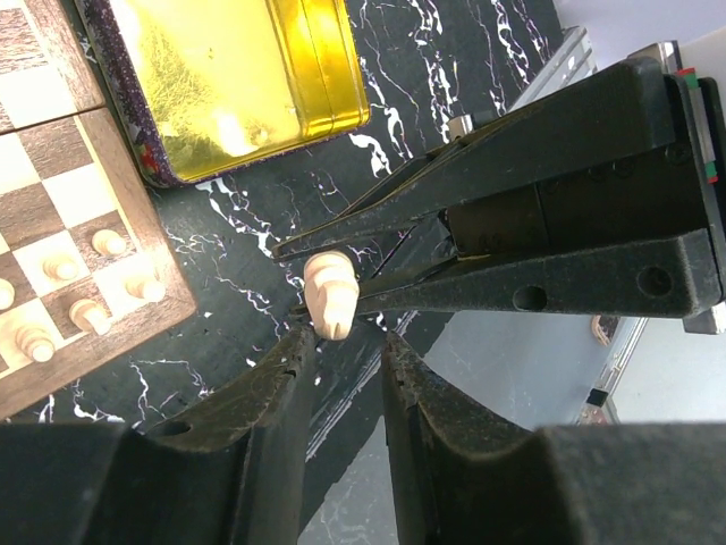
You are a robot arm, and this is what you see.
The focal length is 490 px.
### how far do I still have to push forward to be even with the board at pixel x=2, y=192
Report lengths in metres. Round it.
0.12 m

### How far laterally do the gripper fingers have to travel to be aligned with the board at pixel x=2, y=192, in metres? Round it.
left 0.19 m

